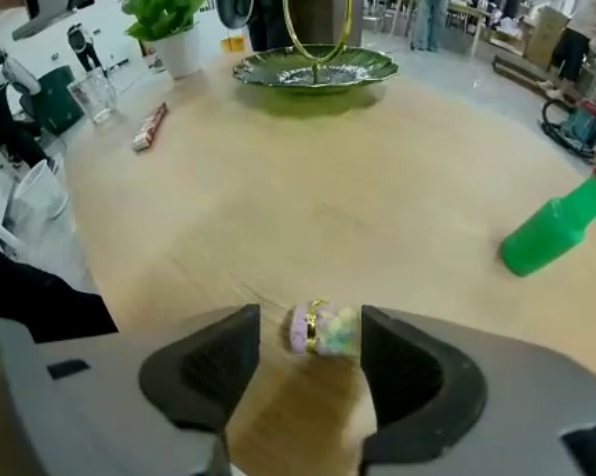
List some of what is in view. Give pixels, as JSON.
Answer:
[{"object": "green leaf dish", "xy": [313, 66]}, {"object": "small pastel sweet", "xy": [324, 329]}]

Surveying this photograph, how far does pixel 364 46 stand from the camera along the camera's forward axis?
182.2 centimetres

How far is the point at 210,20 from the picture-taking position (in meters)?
1.78

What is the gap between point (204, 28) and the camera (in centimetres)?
182.9

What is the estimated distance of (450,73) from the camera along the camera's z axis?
4.547 ft

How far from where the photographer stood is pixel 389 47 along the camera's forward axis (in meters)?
1.81

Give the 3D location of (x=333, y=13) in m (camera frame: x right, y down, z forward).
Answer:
(0.207, -1.374, 0.840)

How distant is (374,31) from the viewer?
2.44m

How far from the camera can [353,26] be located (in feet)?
3.42

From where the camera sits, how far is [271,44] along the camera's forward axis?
1115 mm
